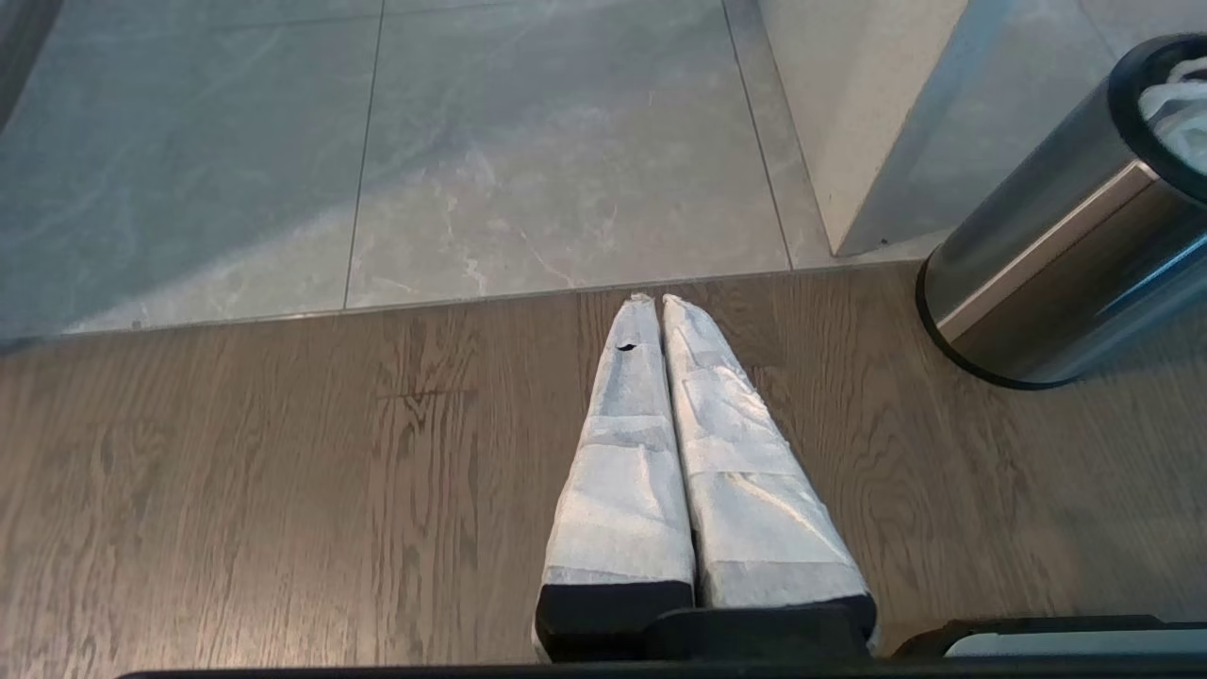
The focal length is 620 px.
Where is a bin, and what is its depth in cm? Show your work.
Location: (1066, 274)
Endpoints: (1032, 152), (1186, 302)
Size in pixels = √((1186 − 1032)² + (302 − 152)²) = 215 px
Actual size ≈ 19.7 cm
Distance from the camera = focal length × actual size / size in pixels = 620 × 19.7 / 215 = 56.8 cm
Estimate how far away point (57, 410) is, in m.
0.77
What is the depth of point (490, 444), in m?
0.74
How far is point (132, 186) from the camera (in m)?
0.93
